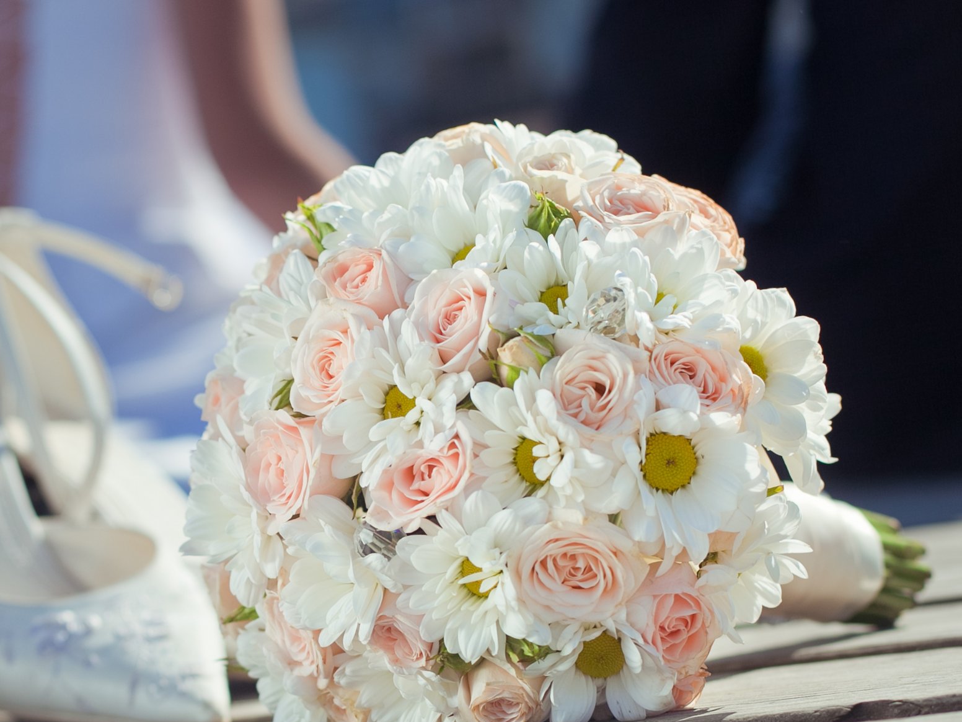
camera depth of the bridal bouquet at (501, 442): 46.7 cm
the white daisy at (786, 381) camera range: 48.6 cm
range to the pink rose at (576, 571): 46.8 cm
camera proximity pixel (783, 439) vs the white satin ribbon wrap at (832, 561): Pixel (783, 439)
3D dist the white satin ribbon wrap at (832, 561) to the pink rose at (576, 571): 14.8 cm
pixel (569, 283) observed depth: 47.6 cm
